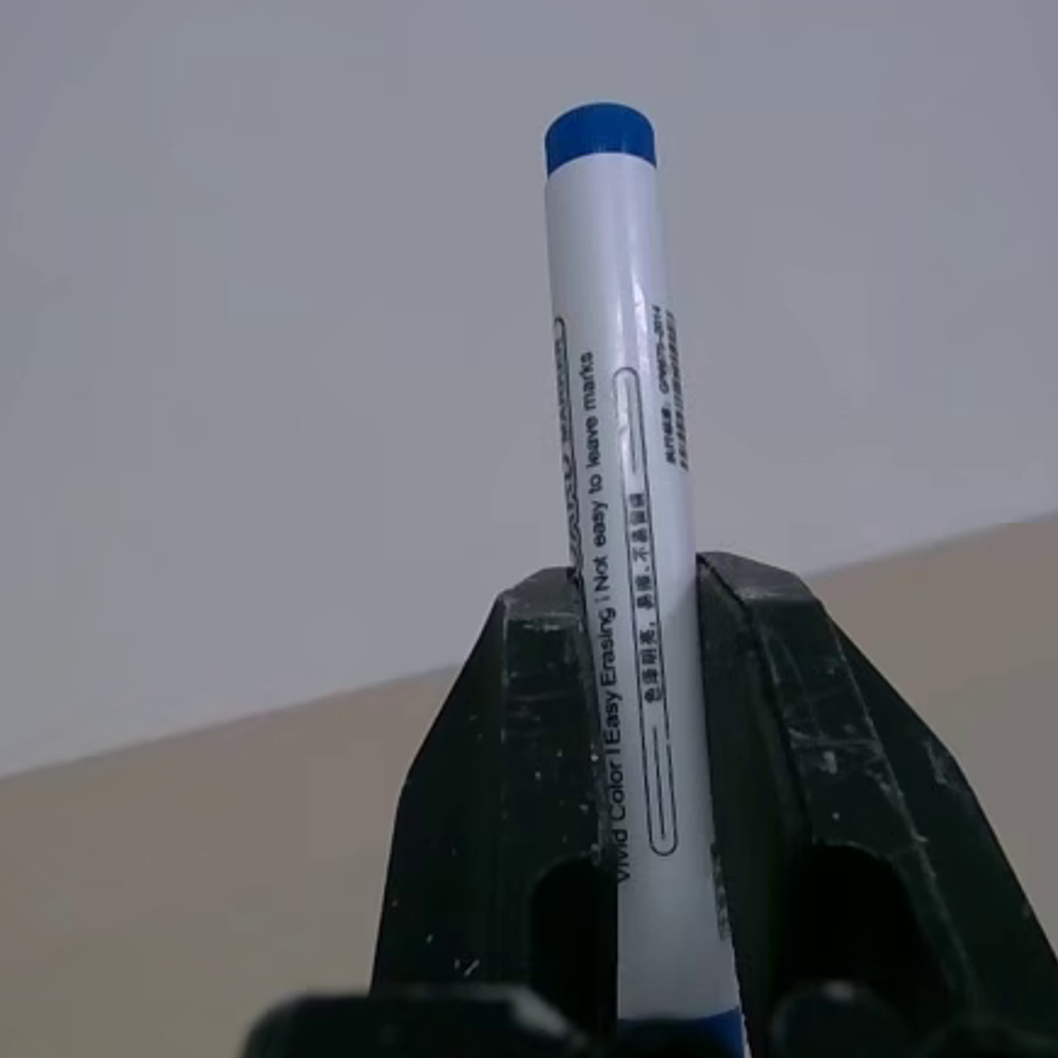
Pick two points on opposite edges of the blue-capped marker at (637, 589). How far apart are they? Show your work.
True size ~ 8.8 cm
Edges: (592, 105), (679, 1023)
Size in the image = sqrt((679 - 592)**2 + (1023 - 105)**2) = 922 px
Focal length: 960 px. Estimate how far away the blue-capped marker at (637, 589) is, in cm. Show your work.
Depth = focal length * true size / size in the image = 960 * 8.8 / 922 = 9.2 cm
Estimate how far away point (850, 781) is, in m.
0.06
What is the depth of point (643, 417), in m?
0.09
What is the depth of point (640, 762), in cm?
8.6
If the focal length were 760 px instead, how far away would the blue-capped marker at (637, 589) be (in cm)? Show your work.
Depth = focal length * true size / size in the image = 760 * 8.8 / 922 = 7.3 cm
